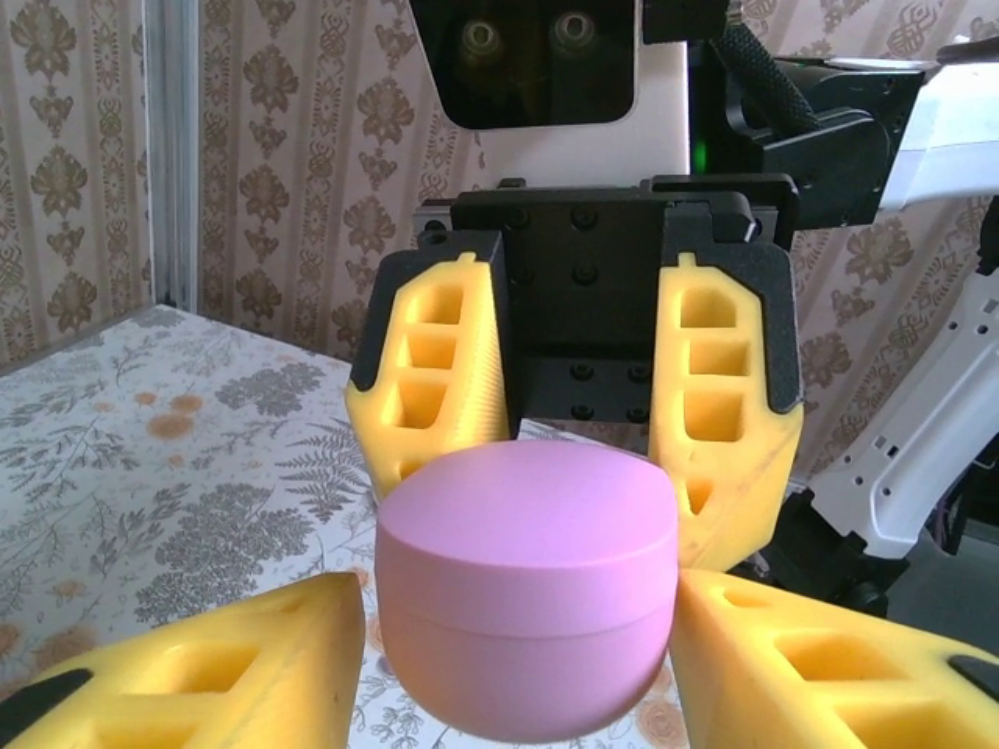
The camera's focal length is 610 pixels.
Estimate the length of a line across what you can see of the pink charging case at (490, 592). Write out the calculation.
Real size ≈ 3.5 cm
Edge pixels: (378, 592), (675, 592)
Apparent size = 675 − 378 = 297 px
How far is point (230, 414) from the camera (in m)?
0.615
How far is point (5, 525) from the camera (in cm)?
44.1
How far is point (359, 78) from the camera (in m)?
0.677
